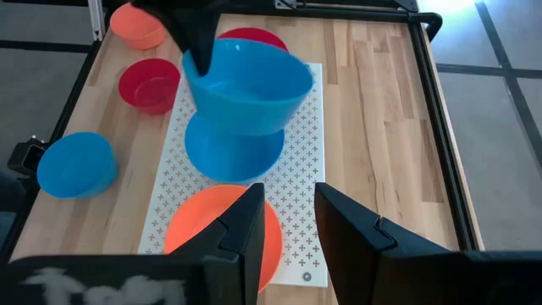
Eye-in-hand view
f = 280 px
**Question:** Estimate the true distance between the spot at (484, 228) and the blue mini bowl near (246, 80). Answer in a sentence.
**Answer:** Going straight from the spot at (484, 228) to the blue mini bowl near (246, 80) covers 1509mm.

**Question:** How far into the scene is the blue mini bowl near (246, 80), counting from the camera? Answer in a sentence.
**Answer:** The camera is separated from the blue mini bowl near (246, 80) by 306mm.

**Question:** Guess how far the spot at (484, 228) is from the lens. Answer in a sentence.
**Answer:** The distance from the camera to the spot at (484, 228) is 1297mm.

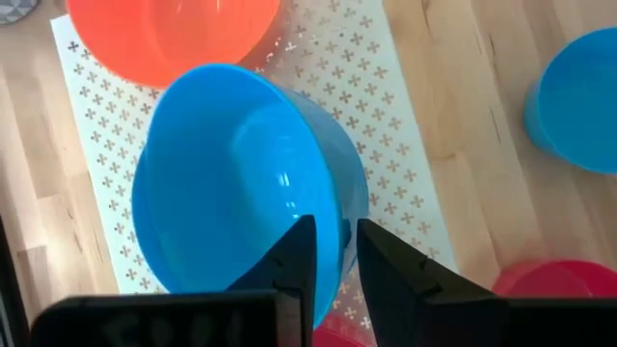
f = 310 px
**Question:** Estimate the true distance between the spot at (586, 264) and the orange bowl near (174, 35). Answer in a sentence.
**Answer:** Going straight from the spot at (586, 264) to the orange bowl near (174, 35) covers 364mm.

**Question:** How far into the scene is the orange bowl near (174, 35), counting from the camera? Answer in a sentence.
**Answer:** The camera is separated from the orange bowl near (174, 35) by 198mm.

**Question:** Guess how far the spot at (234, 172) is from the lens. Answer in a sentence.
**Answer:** The distance from the camera to the spot at (234, 172) is 183mm.

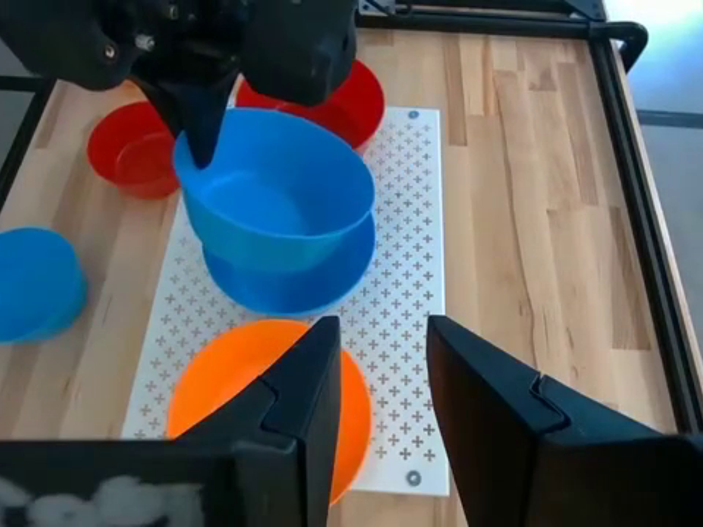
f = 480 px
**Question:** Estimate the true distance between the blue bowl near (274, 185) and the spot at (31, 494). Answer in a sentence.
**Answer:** Going straight from the blue bowl near (274, 185) to the spot at (31, 494) covers 313mm.

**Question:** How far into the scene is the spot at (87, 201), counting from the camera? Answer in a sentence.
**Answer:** The camera is separated from the spot at (87, 201) by 543mm.

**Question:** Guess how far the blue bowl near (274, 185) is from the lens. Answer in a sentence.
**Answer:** The distance from the camera to the blue bowl near (274, 185) is 336mm.

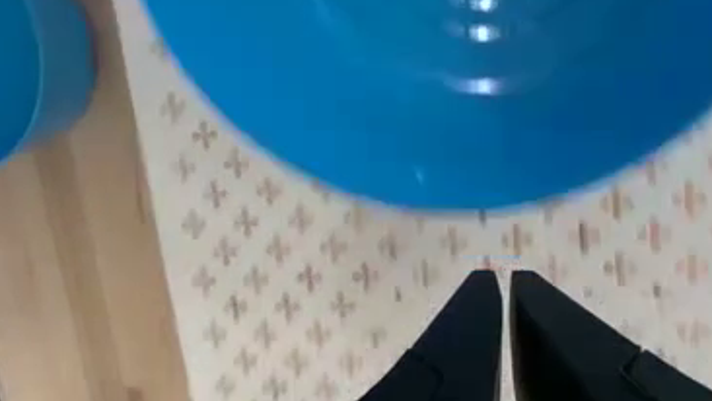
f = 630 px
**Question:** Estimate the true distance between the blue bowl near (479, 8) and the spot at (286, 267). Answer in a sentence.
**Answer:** Going straight from the blue bowl near (479, 8) to the spot at (286, 267) covers 85mm.

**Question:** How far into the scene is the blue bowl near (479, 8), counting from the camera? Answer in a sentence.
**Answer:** The camera is separated from the blue bowl near (479, 8) by 131mm.

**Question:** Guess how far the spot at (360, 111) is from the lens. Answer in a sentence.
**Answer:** The distance from the camera to the spot at (360, 111) is 125mm.

